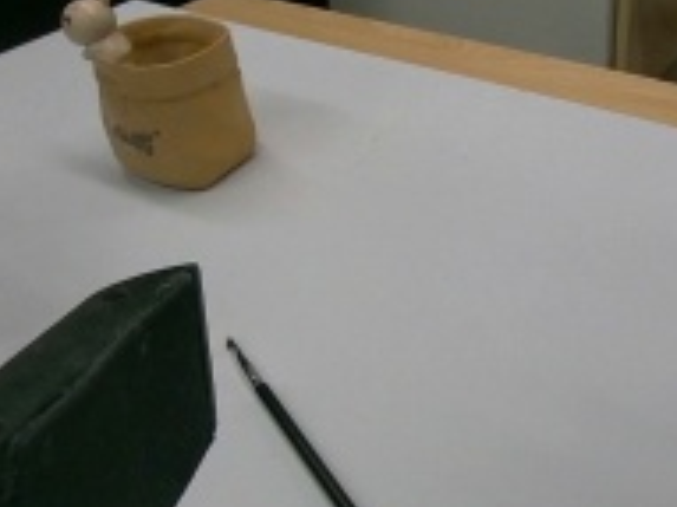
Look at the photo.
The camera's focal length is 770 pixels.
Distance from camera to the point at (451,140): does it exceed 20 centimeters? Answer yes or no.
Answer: Yes.
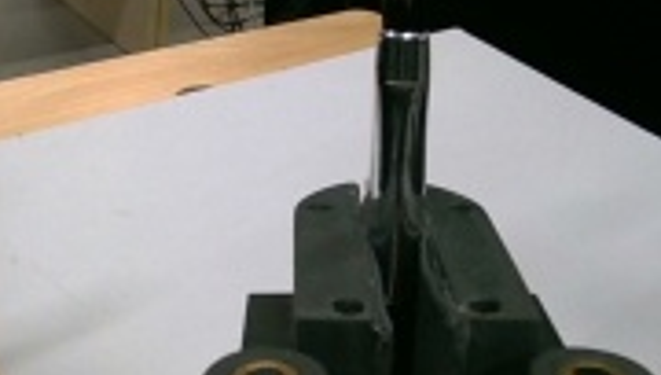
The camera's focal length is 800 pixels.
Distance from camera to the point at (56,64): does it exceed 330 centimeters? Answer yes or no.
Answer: No.
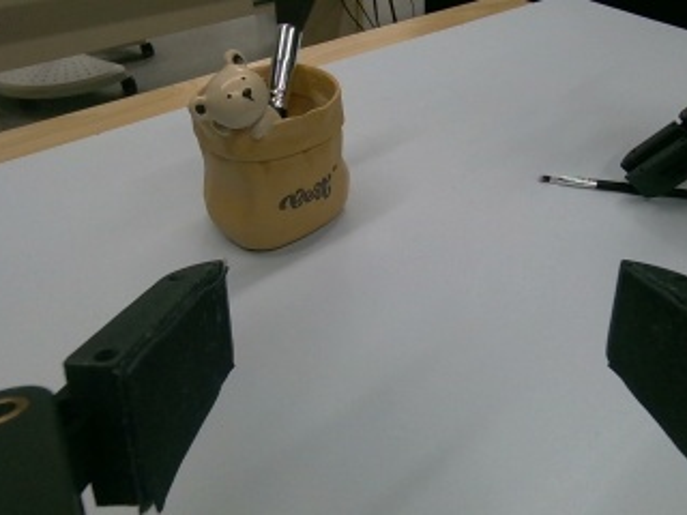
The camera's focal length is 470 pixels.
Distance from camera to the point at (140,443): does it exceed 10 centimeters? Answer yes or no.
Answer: No.
